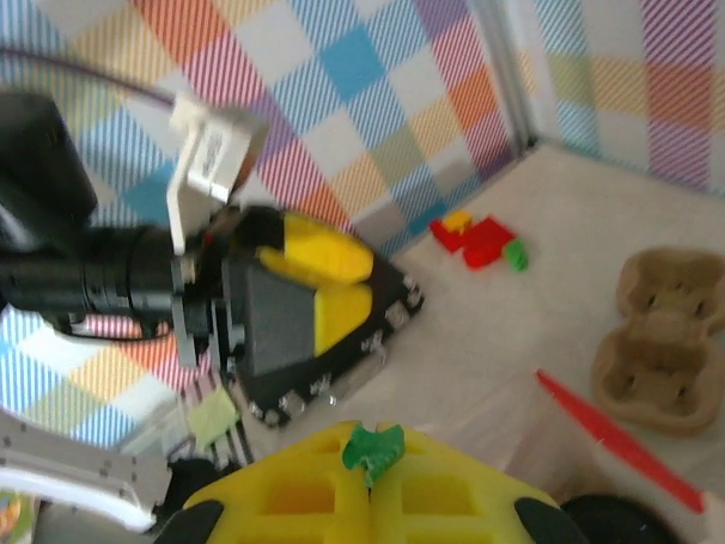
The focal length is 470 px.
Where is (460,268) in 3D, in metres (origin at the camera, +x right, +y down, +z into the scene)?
(0.153, -0.006, 0.740)

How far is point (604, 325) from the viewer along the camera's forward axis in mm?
566

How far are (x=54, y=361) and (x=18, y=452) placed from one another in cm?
31.6

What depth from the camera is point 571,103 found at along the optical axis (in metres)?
0.77

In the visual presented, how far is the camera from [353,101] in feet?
2.42

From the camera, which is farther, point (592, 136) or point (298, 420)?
point (592, 136)

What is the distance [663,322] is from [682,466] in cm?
13.6

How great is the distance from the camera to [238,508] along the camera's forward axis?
6.1 centimetres

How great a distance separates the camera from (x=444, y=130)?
84.4 cm

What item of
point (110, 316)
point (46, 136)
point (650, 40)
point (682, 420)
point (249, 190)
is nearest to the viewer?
point (46, 136)

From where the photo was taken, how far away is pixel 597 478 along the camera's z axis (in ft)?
1.13

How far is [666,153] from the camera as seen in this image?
66.8 cm

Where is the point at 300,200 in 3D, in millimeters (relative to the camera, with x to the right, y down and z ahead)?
(-102, -118, 775)

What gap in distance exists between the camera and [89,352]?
28.64 inches

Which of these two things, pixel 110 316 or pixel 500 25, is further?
pixel 500 25

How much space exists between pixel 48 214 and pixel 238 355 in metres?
0.11

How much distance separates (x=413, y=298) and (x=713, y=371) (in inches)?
14.26

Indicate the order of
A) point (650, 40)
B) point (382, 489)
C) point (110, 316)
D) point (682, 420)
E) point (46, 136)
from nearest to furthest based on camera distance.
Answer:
point (382, 489) < point (46, 136) < point (110, 316) < point (682, 420) < point (650, 40)

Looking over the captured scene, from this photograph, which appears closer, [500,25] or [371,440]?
[371,440]

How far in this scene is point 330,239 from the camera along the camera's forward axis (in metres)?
0.30

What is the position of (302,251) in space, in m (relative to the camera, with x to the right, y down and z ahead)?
(-0.038, -0.013, 0.299)

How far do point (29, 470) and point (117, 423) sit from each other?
0.41 meters

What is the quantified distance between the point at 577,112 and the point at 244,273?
0.74 meters
